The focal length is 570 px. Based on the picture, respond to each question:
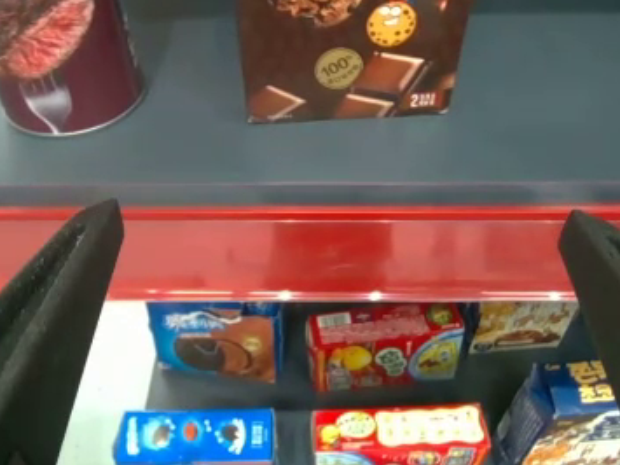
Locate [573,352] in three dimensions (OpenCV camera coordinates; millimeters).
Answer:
(273, 124, 593)

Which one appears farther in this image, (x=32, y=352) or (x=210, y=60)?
(x=210, y=60)

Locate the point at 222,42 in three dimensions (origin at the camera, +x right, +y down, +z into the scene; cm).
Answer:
(-4.4, -9.5, 28.9)

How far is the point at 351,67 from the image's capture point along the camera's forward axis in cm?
22.8

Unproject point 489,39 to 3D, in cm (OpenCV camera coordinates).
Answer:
(8.7, -9.3, 28.3)

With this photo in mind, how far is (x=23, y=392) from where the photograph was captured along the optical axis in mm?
80

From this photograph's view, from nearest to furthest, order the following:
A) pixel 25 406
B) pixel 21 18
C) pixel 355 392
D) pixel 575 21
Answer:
pixel 25 406 → pixel 21 18 → pixel 575 21 → pixel 355 392

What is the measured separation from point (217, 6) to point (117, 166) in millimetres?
129

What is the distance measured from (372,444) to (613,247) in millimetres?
377

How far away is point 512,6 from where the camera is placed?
11.85 inches

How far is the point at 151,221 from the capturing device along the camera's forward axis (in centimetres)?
22.0

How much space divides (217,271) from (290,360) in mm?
376

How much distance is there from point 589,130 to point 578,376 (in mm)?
254

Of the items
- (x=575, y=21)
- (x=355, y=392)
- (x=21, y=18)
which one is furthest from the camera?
(x=355, y=392)

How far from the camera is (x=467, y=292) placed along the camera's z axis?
0.752 ft

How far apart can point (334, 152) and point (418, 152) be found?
33mm

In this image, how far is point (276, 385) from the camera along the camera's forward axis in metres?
0.569

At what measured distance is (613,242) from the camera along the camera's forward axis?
11.3cm

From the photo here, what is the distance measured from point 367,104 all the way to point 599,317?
150mm

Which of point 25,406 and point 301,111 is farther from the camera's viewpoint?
point 301,111

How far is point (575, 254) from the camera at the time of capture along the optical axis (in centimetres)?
12.2

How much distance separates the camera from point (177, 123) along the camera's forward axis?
0.810 ft

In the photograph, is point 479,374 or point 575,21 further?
point 479,374
